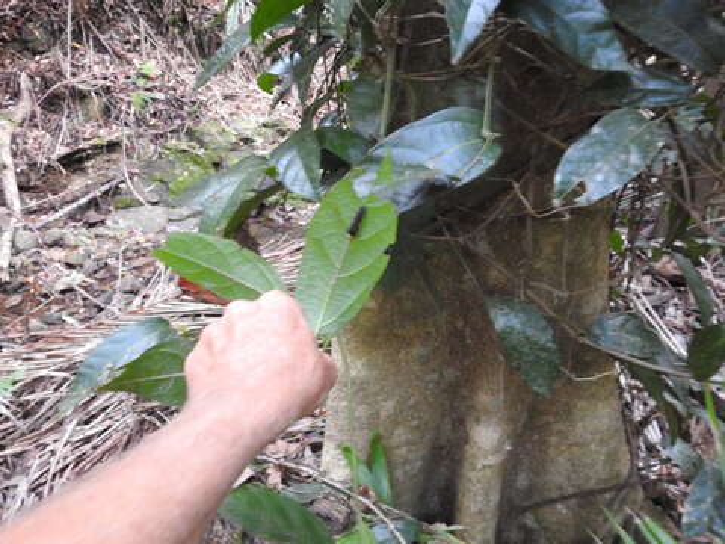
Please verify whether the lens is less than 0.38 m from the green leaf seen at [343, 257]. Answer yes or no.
No.
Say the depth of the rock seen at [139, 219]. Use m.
2.40
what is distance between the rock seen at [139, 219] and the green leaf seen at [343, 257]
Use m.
1.67
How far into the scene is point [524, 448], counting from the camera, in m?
1.26
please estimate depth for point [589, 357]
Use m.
1.15
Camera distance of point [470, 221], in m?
1.08
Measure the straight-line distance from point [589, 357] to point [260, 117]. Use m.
2.11
